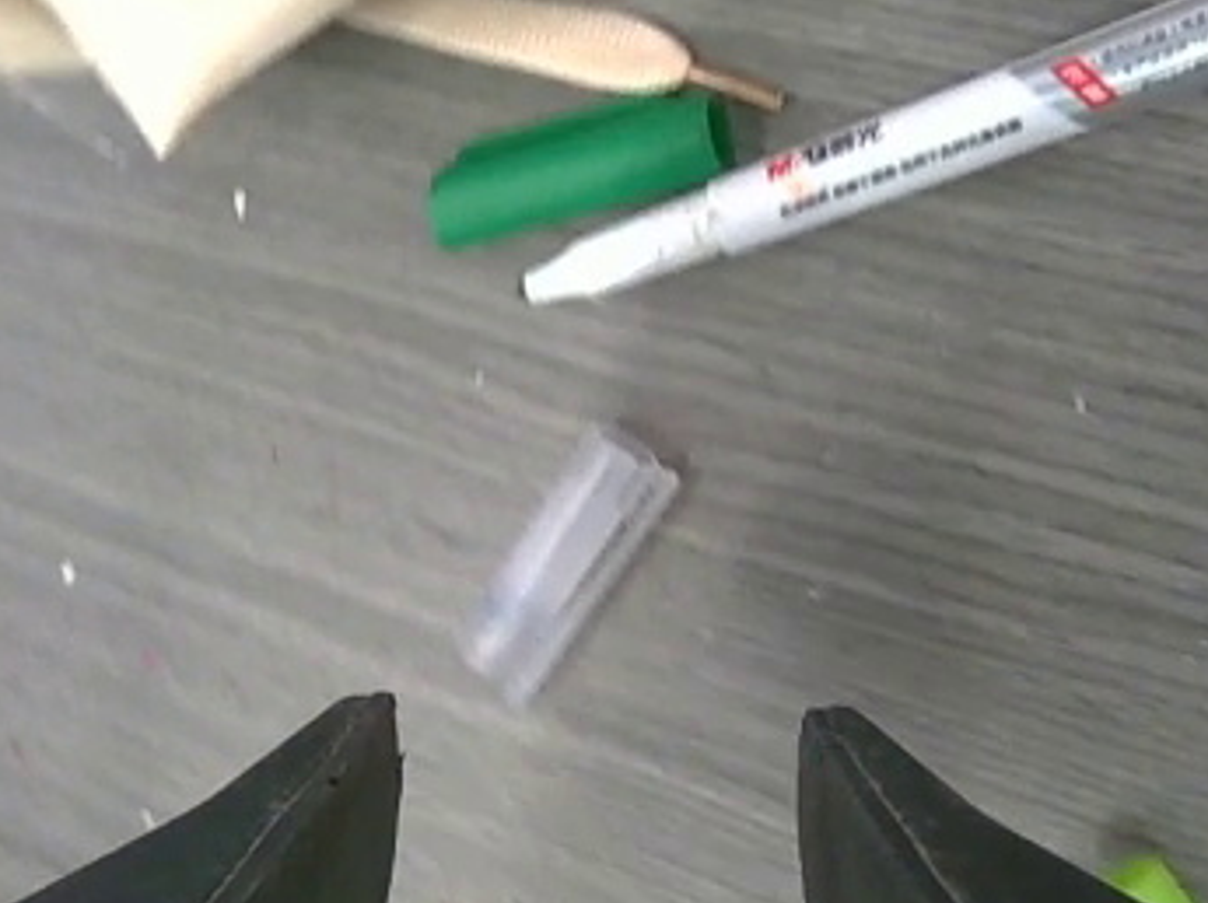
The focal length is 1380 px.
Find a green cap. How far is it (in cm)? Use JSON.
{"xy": [579, 169], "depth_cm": 18.2}
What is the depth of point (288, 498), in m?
0.22
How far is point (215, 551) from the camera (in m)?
0.23
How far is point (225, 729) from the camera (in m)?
0.23
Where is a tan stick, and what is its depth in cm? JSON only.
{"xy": [547, 40], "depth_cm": 18.6}
